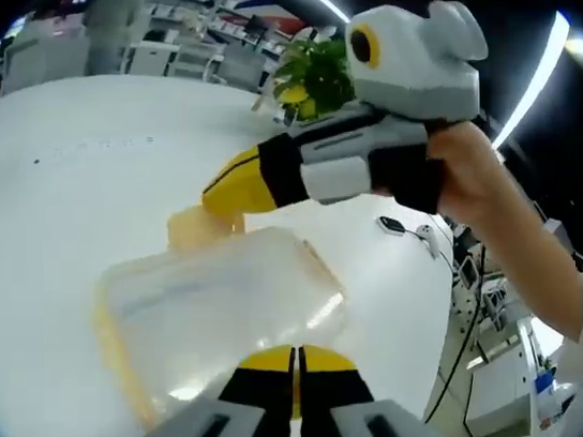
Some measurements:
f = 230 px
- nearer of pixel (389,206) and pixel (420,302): pixel (420,302)
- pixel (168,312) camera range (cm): 16.2
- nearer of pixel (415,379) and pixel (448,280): pixel (415,379)
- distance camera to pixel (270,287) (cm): 24.2
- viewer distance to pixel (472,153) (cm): 9.4
